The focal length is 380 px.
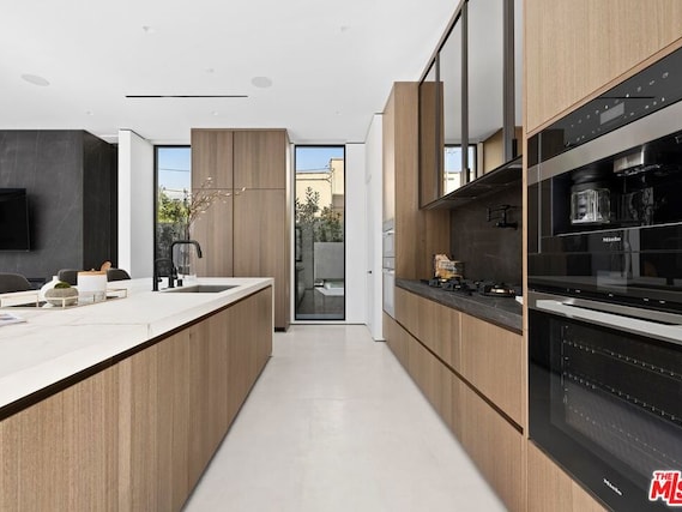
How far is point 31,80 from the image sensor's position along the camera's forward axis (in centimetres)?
418

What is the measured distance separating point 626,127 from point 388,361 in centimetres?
323

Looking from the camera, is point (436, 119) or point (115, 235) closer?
point (436, 119)

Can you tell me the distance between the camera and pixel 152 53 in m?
3.65

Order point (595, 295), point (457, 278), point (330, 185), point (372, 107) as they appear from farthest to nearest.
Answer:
point (330, 185) → point (372, 107) → point (457, 278) → point (595, 295)

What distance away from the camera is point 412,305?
322cm

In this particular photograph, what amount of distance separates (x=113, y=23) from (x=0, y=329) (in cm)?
326

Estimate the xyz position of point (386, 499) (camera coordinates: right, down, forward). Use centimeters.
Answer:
(19, 104, 163)

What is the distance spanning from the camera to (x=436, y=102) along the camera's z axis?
336 cm

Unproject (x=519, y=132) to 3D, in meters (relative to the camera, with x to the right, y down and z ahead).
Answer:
(0.80, -0.56, 1.75)

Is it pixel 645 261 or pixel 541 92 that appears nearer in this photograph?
pixel 645 261

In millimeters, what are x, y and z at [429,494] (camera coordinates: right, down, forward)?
(384, 1041, 1677)

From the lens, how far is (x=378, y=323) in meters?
4.87

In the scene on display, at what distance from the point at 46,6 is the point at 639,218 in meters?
4.13

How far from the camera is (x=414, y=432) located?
229cm

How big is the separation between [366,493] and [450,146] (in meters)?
2.38

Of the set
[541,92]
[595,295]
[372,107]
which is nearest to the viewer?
[595,295]

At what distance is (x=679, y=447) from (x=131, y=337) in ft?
4.21

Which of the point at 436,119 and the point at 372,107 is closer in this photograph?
the point at 436,119

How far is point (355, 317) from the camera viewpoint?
20.3ft

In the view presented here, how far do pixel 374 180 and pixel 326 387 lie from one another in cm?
294

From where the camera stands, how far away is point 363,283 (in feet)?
20.2

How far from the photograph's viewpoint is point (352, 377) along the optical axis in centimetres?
333
